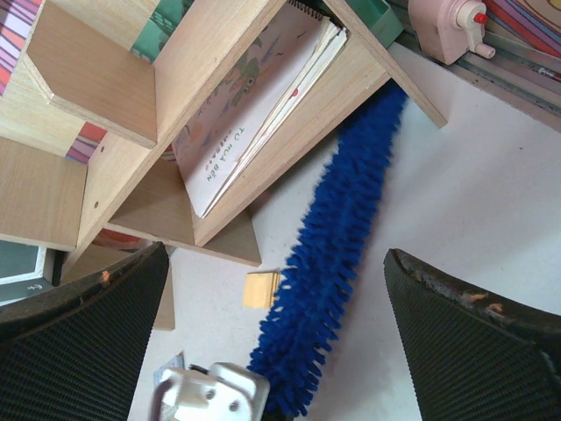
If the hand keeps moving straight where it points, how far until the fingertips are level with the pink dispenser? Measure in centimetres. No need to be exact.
32 centimeters
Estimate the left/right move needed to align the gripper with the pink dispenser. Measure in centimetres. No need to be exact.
Right by 18 centimeters
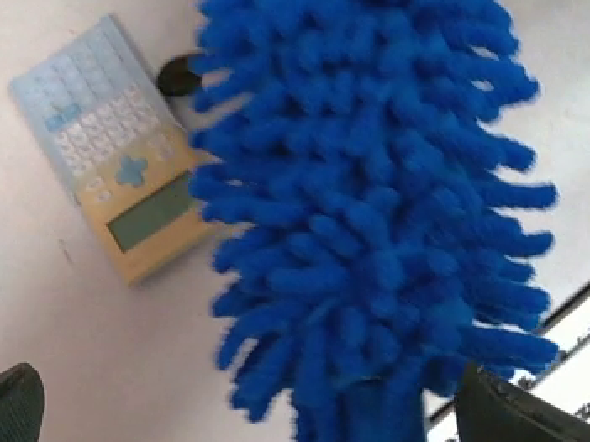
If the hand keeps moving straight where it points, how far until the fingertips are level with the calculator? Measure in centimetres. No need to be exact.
25 centimeters
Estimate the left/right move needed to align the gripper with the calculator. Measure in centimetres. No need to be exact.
Left by 8 centimeters
